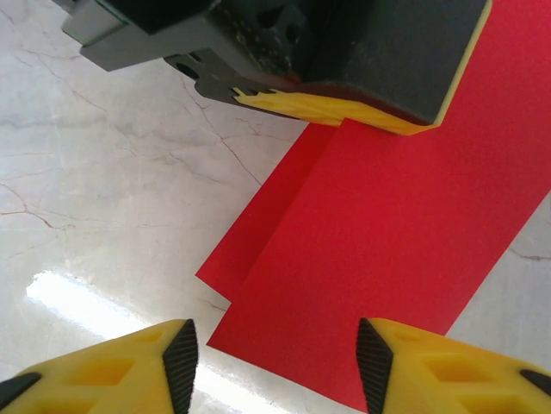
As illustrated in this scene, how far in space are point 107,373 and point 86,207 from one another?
8.3cm

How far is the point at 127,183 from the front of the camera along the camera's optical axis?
0.441 feet

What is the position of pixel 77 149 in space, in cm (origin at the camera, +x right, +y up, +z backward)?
(-7.8, 2.3, -13.4)

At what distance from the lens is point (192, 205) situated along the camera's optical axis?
135mm

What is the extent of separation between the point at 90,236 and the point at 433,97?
0.13m

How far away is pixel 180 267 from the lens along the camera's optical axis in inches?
5.27

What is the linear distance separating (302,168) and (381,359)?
0.08 metres

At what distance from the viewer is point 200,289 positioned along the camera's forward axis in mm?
134

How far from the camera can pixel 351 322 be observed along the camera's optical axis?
130 mm

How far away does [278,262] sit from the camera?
0.413 ft

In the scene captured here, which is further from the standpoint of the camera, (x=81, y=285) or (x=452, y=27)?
(x=81, y=285)

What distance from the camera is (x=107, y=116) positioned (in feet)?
0.44

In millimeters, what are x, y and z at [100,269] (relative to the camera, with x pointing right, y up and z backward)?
(-68, -24, -133)

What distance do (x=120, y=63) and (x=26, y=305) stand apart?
108mm

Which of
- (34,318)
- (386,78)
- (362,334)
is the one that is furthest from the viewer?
(34,318)

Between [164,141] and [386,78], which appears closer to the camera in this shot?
[386,78]

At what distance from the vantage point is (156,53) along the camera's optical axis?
0.214 ft

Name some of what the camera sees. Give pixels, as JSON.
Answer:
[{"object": "red paper", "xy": [405, 233]}]
